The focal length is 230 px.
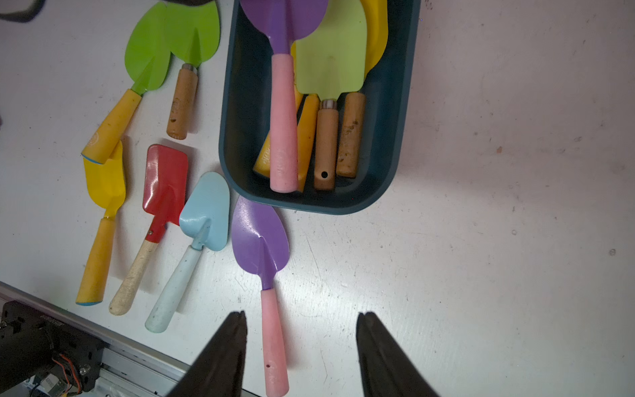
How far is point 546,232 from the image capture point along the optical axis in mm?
231

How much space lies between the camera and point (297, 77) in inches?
9.49

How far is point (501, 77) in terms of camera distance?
9.28 inches

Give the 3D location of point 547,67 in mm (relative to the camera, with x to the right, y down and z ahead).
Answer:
(223, -119, 230)

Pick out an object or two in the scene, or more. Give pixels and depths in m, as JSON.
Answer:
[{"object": "counter", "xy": [483, 241], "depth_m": 0.239}]

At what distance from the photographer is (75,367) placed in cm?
30.6

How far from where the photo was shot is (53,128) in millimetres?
326

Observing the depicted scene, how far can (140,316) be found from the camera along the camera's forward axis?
304 mm

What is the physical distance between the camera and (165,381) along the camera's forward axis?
0.975 ft

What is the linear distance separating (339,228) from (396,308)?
0.101 meters

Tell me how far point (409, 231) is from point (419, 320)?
0.296 ft

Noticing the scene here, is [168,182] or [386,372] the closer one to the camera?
[386,372]

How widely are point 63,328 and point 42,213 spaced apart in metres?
0.167

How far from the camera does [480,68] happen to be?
23.8 centimetres

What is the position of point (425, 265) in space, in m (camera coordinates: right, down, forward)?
(0.114, 0.067, 0.247)

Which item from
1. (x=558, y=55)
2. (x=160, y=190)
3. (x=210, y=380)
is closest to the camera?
(x=210, y=380)

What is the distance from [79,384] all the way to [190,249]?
0.860ft

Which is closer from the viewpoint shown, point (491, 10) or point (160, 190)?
point (491, 10)
